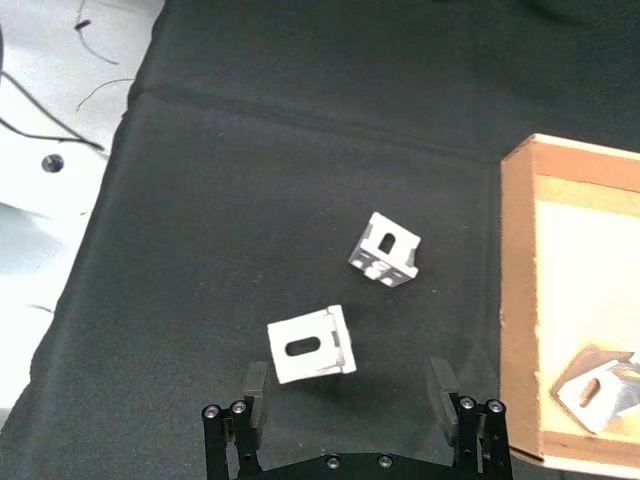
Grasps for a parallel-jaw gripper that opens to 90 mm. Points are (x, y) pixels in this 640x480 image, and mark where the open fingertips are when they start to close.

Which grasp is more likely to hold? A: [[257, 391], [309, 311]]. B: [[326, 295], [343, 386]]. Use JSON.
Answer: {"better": "B", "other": "finger_hits_object"}

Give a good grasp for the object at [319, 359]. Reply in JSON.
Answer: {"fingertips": [[311, 288], [312, 405]]}

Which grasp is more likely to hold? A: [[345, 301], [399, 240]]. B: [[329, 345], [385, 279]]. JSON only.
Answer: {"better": "A", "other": "finger_hits_object"}

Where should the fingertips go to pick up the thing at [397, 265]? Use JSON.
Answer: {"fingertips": [[356, 304], [389, 237]]}

